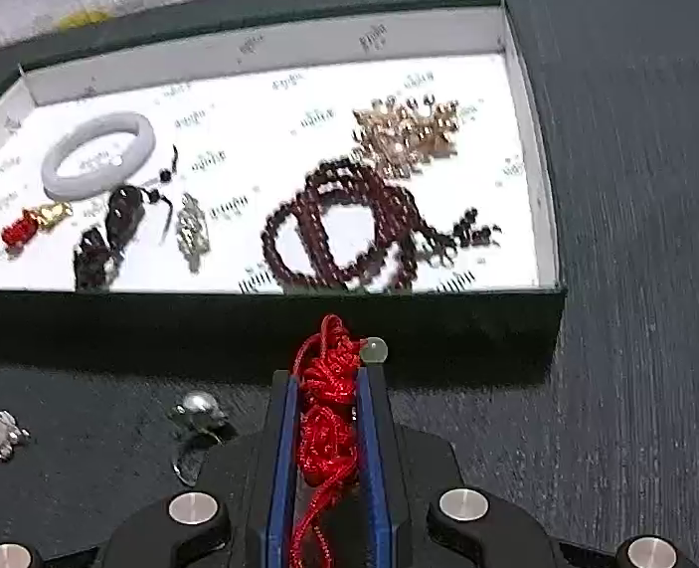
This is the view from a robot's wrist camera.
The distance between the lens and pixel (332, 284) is 22.0 cm.
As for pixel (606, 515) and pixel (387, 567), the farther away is pixel (606, 515).
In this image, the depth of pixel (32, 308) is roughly 20.3 cm.
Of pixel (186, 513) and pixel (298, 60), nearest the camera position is pixel (186, 513).
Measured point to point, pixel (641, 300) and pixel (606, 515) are 8.0 cm apart.
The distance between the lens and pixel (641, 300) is 19.5 cm.
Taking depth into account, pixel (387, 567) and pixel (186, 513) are 2.7 cm apart.
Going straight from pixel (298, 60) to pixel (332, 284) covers 17.8 cm.
